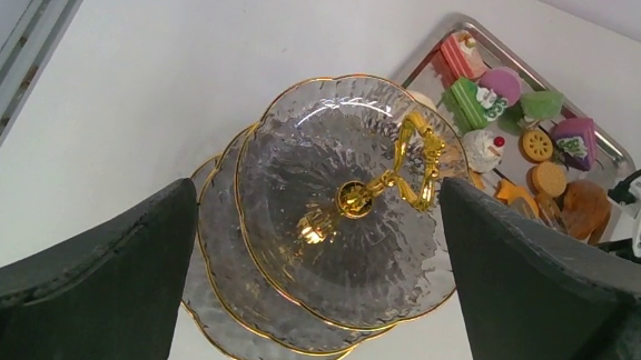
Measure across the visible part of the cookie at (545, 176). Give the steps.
Real span ≈ 5.4 cm
Edge pixels: (530, 172), (567, 184)
Apparent span = √((567 - 530)² + (184 - 172)²) = 39 px
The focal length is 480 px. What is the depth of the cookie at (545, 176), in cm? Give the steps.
Depth = focal length × real span / apparent span = 480 × 5.4 / 39 = 66.5 cm
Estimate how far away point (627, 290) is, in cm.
6.5
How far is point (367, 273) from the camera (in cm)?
28.4
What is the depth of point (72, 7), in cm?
57.1
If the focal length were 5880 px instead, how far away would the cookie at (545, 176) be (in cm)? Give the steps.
Depth = focal length × real span / apparent span = 5880 × 5.4 / 39 = 814.2 cm
